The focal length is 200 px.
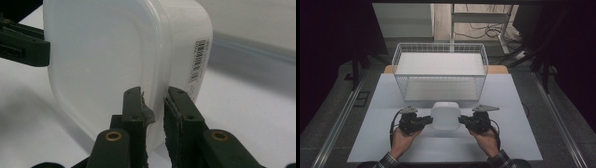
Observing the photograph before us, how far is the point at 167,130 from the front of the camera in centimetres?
9.4

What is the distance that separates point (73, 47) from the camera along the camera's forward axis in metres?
0.16

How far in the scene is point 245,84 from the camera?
0.697ft

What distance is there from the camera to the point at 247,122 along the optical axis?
188mm

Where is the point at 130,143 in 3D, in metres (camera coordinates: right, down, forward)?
(-0.006, 0.020, 0.068)

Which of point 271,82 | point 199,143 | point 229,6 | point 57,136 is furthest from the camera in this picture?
point 229,6

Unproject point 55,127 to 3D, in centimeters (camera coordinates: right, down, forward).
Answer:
(-11.2, 5.3, 23.8)

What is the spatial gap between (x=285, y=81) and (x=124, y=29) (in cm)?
17.5

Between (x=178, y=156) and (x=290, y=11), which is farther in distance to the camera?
(x=290, y=11)

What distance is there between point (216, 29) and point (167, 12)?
0.17 metres

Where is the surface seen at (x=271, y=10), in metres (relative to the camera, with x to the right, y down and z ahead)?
(0.141, -0.083, 0.242)

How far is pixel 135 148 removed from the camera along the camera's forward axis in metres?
0.07

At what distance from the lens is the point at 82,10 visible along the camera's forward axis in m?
0.14

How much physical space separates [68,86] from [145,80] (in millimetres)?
105

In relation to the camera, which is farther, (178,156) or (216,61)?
(216,61)

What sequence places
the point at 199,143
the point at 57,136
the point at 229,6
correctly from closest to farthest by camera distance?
the point at 199,143, the point at 57,136, the point at 229,6

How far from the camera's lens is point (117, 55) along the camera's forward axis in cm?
12.7

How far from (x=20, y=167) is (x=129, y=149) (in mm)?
217

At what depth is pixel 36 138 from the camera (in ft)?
0.77

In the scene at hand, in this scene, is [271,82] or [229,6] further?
[229,6]

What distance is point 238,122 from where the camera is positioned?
7.50 inches
